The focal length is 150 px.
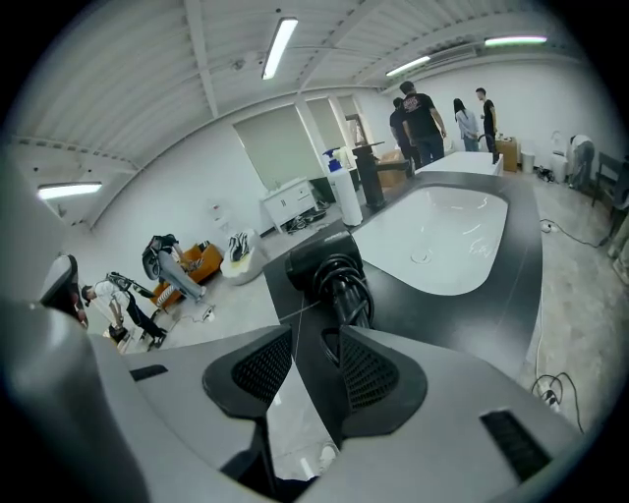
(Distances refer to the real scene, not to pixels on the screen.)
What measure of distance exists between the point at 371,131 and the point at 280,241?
3953 mm

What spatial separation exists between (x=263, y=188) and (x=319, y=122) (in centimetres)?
219.7

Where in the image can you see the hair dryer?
(323, 265)

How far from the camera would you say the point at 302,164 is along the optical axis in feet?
10.410

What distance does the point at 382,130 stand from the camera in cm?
338.3

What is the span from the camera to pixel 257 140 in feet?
8.414

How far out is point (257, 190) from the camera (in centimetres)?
290.6

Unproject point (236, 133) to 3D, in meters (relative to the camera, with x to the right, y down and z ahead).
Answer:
(-1.595, -2.455, 2.319)

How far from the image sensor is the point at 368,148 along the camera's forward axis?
0.335m

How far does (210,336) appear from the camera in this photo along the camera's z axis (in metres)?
1.373

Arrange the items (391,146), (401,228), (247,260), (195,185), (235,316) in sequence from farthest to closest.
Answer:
(391,146) → (195,185) → (247,260) → (235,316) → (401,228)

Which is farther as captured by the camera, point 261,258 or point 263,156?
point 263,156

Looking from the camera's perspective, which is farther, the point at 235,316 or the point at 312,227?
the point at 312,227

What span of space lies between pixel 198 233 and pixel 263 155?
2.141m

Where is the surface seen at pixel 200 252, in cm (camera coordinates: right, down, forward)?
(-233.6, -0.9, 261.3)

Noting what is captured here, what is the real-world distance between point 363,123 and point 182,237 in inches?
209.35

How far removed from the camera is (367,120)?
3153 millimetres

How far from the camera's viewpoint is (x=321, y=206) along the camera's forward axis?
3195 mm
